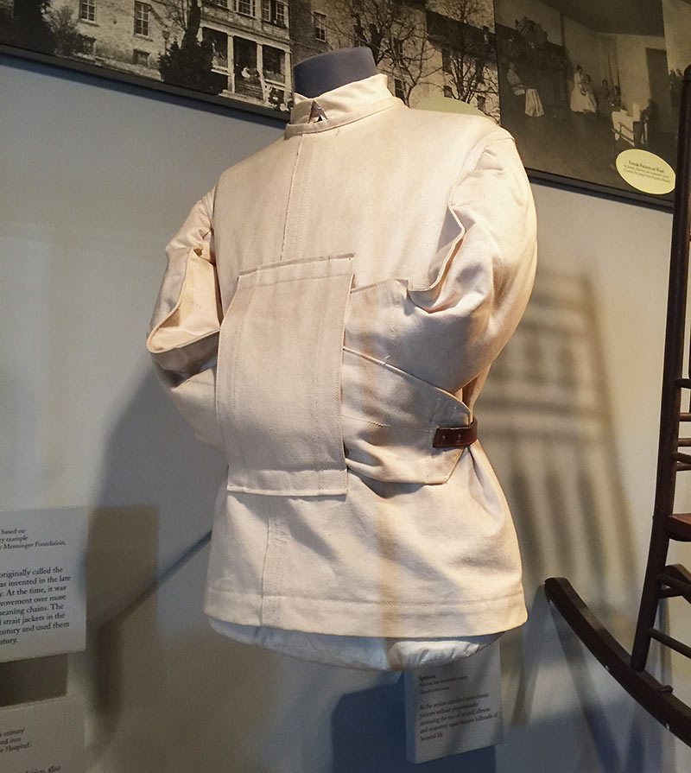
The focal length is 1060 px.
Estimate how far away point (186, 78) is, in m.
1.69
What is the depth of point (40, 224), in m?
1.60
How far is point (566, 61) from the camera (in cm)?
214.0
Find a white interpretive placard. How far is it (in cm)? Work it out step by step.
Position in the image: (453, 706)
Edge pixels: (407, 756), (498, 643)
Size in the image = √((498 − 407)² + (756 − 643)²) = 145 px
True size ≈ 23.0 cm
Depth = focal length × true size / size in the image = 1060 × 23.0 / 145 = 168.1 cm
